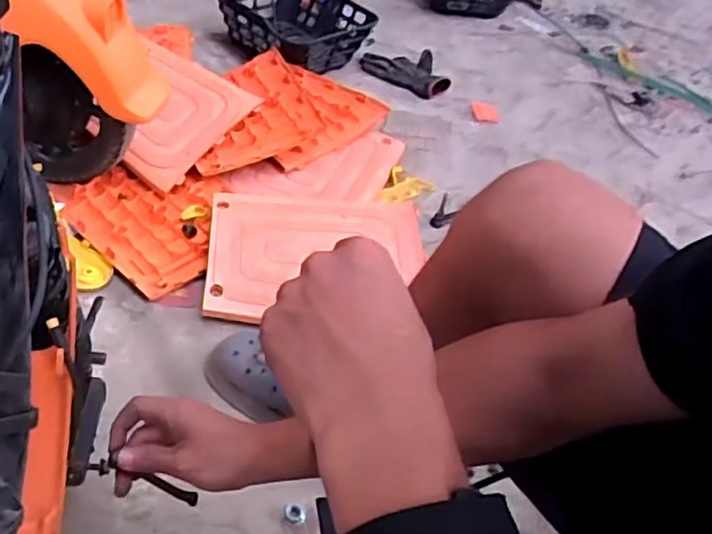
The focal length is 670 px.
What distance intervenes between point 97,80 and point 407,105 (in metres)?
0.78

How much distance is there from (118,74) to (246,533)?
607 millimetres

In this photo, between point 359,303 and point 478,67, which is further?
point 478,67

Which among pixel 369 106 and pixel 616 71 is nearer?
pixel 369 106

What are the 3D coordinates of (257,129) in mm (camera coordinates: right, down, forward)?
(-177, -243, 1159)

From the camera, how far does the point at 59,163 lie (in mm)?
1027

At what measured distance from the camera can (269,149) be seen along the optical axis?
1.14 meters

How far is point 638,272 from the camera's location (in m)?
0.52

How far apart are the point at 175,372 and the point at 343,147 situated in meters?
0.58

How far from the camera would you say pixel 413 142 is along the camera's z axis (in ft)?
4.49

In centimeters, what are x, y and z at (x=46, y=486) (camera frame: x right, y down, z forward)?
(-20.1, 14.3, 40.5)

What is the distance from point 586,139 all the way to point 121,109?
1.02 metres

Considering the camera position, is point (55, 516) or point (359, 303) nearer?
point (359, 303)

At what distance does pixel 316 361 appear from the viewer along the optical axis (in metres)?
0.30

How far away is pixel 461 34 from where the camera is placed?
73.23 inches

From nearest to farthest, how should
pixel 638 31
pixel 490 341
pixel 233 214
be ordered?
pixel 490 341 → pixel 233 214 → pixel 638 31

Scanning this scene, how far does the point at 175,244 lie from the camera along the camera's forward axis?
1.00m

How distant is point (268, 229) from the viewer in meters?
1.02

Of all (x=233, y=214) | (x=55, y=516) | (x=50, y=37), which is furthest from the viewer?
(x=233, y=214)

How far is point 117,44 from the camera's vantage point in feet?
2.79

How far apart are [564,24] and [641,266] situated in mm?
1636

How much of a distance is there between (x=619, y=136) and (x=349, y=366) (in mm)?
1411

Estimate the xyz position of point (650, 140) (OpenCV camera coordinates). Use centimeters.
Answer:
(60.1, -26.9, 155.3)
